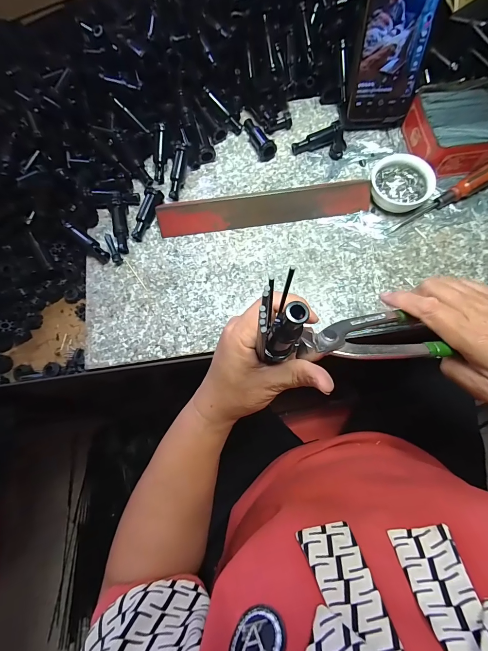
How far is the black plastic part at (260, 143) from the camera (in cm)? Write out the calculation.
Edge pixels: (248, 118), (270, 160)
Actual size: about 6.4 cm
Apparent size = sqrt((270 - 248)^2 + (160 - 118)^2) = 47 px
Focal length: about 300 px
Distance = focal length * actual size / apparent size = 300 * 6.4 / 47 = 40.9 cm
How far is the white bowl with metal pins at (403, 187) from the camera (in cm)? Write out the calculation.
Edge pixels: (370, 183), (436, 183)
Actual size: about 8.1 cm
Apparent size = 436 - 370 = 66 px
Distance = focal length * actual size / apparent size = 300 * 8.1 / 66 = 36.8 cm
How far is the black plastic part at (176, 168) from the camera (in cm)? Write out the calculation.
Edge pixels: (183, 143), (173, 201)
Actual size: about 7.5 cm
Apparent size = sqrt((183 - 173)^2 + (201 - 143)^2) = 59 px
Distance = focal length * actual size / apparent size = 300 * 7.5 / 59 = 38.1 cm
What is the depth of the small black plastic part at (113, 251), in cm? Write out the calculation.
Edge pixels: (105, 234), (120, 265)
Actual size: about 4.3 cm
Apparent size = sqrt((120 - 105)^2 + (265 - 234)^2) = 34 px
Distance = focal length * actual size / apparent size = 300 * 4.3 / 34 = 37.9 cm
